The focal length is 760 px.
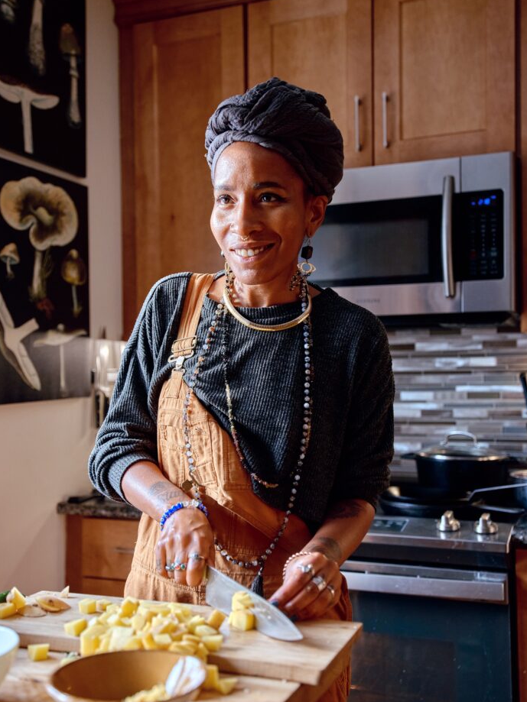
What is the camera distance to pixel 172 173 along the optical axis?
2.66 metres

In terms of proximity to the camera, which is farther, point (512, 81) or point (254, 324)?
point (512, 81)

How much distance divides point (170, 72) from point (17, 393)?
1250mm

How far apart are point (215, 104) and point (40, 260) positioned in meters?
0.82

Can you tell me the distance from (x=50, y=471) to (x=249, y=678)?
5.54ft

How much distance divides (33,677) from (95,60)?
2.29 m

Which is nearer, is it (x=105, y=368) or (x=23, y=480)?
(x=23, y=480)

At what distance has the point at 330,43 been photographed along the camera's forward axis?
2.44 meters

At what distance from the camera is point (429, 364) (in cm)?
266

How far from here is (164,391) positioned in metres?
1.25

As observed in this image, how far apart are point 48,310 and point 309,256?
127cm

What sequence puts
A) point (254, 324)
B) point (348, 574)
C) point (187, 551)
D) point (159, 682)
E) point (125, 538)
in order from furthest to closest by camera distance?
point (125, 538)
point (348, 574)
point (254, 324)
point (187, 551)
point (159, 682)

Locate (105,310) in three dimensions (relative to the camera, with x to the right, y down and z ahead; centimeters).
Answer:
(-55, -14, 267)

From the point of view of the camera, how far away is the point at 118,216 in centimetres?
274

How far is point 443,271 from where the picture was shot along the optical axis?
7.38 feet

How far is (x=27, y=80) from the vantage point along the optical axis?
2.26 m

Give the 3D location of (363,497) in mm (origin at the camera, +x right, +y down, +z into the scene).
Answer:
(162, 238, 1239)

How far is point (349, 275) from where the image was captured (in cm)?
237

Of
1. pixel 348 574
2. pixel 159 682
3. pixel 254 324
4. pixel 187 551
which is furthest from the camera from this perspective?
pixel 348 574

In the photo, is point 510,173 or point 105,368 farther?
point 105,368

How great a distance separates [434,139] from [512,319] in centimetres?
61

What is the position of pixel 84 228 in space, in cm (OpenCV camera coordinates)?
(-59, -40, 252)

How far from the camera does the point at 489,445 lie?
259 cm
